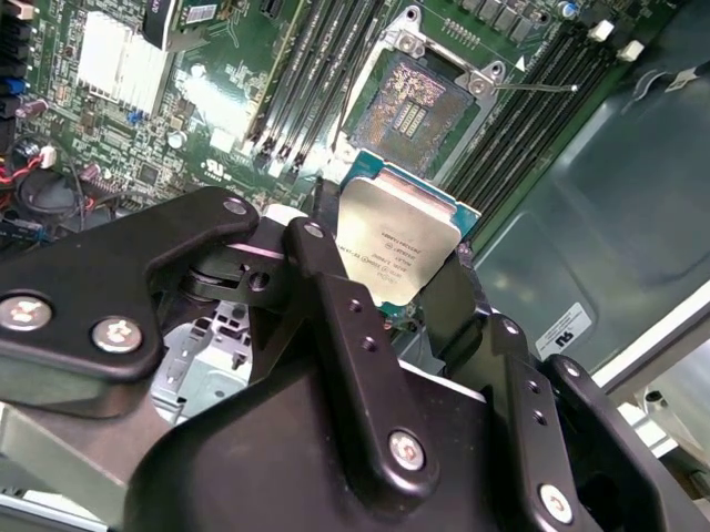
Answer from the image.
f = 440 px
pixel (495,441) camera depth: 3.2 in
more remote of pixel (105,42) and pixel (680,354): pixel (105,42)
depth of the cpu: 5.8 in
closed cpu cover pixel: no closed cpu cover in view
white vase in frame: false
